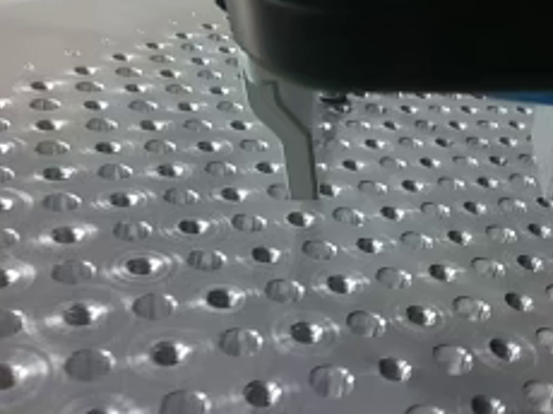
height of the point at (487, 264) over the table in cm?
0.0 centimeters.
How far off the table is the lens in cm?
10.2 centimeters.
